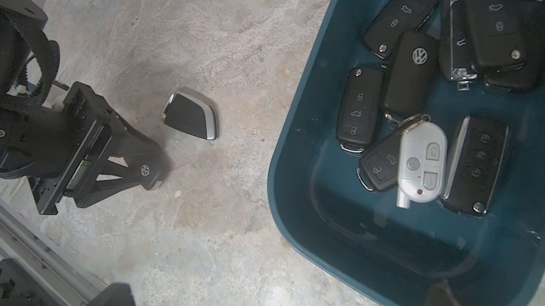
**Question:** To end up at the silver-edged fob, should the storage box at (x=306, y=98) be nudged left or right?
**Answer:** left

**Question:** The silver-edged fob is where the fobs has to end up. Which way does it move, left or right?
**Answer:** left

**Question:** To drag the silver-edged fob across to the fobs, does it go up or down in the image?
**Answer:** up

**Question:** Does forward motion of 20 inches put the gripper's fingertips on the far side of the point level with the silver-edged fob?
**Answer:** yes

